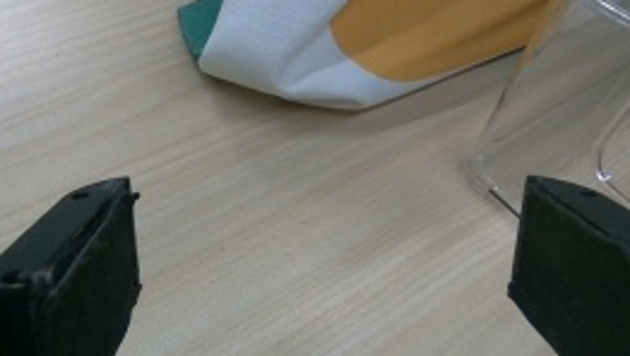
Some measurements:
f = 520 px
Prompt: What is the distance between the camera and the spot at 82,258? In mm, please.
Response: 72 mm

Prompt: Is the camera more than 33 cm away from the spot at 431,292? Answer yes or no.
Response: No

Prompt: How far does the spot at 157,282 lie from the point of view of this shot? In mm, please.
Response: 154 mm

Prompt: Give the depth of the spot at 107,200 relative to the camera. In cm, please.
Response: 8.4 cm

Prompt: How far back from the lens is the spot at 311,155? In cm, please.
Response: 19.2 cm

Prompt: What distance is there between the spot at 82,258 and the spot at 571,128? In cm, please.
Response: 13.6 cm

